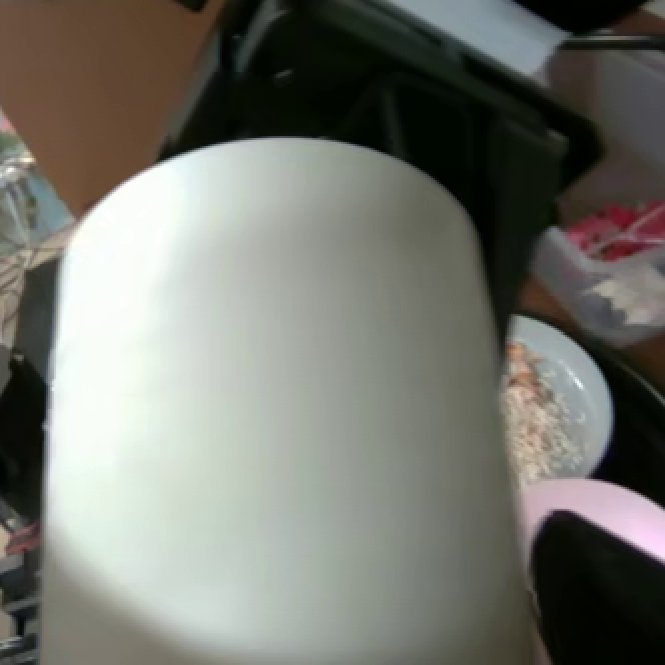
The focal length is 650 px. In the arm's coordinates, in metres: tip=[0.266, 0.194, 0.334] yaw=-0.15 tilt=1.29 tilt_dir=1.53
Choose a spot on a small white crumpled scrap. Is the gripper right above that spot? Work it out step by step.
Small white crumpled scrap: at (637, 297)
Spot straight below the gripper: (241, 542)
Offset right in the image ≈ 0.185 m
Offset up in the image ≈ 0.291 m
Image right, in the arm's axes = (cos(yaw), sin(yaw)) = (cos(-0.15), sin(-0.15)) = (0.989, -0.149)
Image up, in the arm's axes = (-sin(yaw), cos(yaw)) = (0.149, 0.989)
Move = offset right × image right + offset up × image up = 0.185 × (0.989, -0.149) + 0.291 × (0.149, 0.989) = (0.226, 0.260) m
Target = tip + move = (0.266, 0.194) + (0.226, 0.260) = (0.492, 0.454) m
Distance to move = √(0.226² + 0.260²) = 0.344 m
Lined up (within 0.02 m)? 0.344 ≥ 0.02, so no
